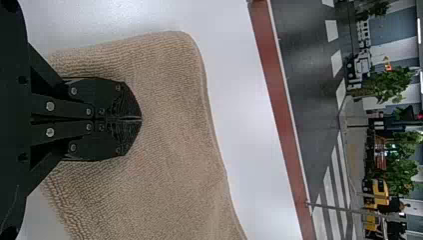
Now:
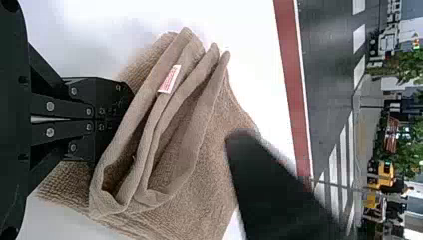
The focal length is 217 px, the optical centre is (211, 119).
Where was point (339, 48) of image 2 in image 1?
[320, 72]
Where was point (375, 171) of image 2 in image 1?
[370, 190]
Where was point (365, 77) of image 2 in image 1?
[347, 98]
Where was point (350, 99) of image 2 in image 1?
[336, 120]
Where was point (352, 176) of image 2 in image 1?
[348, 197]
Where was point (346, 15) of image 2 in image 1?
[322, 43]
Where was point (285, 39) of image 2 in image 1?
[269, 66]
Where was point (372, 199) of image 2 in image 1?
[372, 220]
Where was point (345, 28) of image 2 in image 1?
[323, 54]
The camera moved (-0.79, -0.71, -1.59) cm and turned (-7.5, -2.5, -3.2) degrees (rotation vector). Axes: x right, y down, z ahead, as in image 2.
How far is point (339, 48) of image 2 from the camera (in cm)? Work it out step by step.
In image 1: (320, 72)
Lens distortion: small
Corrected for the turn = (320, 72) rotated by (7.5, 2.5, 3.2) degrees = (340, 47)
Disparity in x = 340 - 339 = 1 px, too small to triangulate
Depth ≈ 438.1 cm
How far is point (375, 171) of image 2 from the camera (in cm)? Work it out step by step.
In image 1: (370, 190)
Lens distortion: small
Corrected for the turn = (370, 190) rotated by (7.5, 2.5, 3.2) degrees = (375, 170)
Disparity in y = 170 - 171 = -1 px, too small to triangulate
Depth ≈ 760.8 cm
